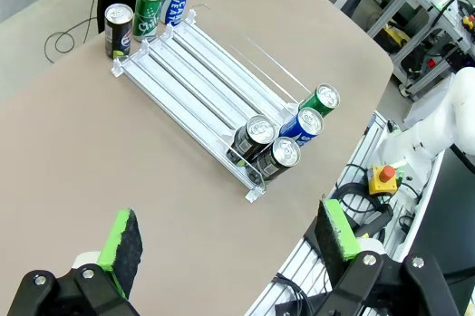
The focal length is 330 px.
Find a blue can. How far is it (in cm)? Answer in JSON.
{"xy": [306, 124], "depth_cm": 53.3}
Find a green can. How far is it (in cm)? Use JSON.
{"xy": [324, 100], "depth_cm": 56.7}
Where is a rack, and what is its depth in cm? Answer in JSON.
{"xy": [206, 90], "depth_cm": 67.5}
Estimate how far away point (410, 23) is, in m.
1.974
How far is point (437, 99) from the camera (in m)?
1.810
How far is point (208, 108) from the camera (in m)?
0.657
